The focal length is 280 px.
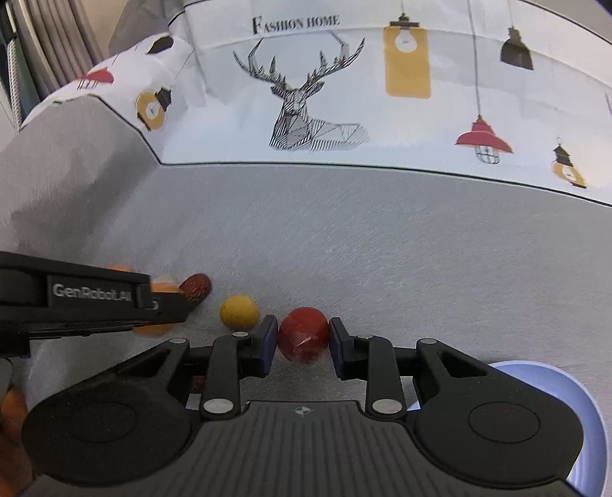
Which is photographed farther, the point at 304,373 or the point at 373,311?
the point at 373,311

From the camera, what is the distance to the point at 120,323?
0.303ft

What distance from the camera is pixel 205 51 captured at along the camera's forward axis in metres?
0.35

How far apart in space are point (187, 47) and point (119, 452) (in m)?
0.51

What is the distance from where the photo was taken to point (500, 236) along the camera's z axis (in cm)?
22.0

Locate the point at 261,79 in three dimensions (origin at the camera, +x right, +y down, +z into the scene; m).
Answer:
(-0.065, -0.265, 0.367)

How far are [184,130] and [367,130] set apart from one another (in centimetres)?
26.4

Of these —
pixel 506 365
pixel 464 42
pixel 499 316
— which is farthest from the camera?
pixel 464 42

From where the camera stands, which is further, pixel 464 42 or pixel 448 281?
pixel 464 42

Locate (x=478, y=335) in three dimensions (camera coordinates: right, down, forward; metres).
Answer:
(0.127, 0.057, 0.175)

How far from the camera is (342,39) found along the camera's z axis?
0.31 meters

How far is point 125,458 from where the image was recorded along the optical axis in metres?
0.04

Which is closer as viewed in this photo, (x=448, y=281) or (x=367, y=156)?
(x=448, y=281)

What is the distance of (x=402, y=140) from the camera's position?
1.024 ft

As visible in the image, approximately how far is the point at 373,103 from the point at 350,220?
0.19 metres

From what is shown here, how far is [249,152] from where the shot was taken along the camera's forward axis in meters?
0.34

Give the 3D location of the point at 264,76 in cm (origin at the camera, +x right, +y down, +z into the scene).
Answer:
(-5.9, -27.0, 36.5)

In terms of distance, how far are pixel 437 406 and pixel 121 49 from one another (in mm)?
778

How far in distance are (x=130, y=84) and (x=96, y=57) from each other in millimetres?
607

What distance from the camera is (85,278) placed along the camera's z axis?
0.241ft

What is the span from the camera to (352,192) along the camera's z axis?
0.28 metres

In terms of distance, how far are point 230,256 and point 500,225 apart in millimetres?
255

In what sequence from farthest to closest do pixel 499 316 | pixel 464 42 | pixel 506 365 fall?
pixel 464 42 > pixel 499 316 > pixel 506 365
